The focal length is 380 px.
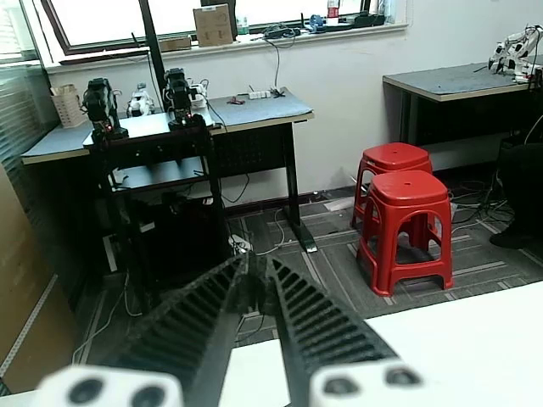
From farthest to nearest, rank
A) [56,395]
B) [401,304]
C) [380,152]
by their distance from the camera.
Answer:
[380,152], [401,304], [56,395]

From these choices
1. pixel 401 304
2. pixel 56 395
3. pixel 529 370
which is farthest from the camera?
pixel 401 304

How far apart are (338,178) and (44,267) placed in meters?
1.630

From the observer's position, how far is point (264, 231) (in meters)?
2.172

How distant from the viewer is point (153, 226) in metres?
1.644

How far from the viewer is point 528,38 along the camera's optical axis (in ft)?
6.133

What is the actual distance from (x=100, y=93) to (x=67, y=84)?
0.969 m

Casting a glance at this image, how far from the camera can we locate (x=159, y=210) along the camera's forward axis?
1699 millimetres

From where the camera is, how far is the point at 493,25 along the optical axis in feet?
7.203

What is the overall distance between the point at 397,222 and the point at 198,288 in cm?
149.4

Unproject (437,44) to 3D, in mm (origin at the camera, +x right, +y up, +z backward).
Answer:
(896, 903, -2176)

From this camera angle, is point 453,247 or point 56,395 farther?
point 453,247

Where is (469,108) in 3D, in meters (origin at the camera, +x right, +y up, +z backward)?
(1.043, 0.519, -2.103)

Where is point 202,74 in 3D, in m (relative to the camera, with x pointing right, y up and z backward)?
(-0.399, 0.673, -1.989)

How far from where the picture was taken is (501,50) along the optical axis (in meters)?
1.978

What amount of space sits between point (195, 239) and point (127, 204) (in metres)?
0.327

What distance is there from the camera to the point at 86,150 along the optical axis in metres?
1.503

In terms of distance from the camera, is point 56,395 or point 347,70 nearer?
point 56,395

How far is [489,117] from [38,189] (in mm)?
2287

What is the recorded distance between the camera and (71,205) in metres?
1.857

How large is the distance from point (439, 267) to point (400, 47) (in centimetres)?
124.9

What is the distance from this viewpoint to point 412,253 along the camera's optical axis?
6.087ft

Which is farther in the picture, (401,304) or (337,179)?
(337,179)
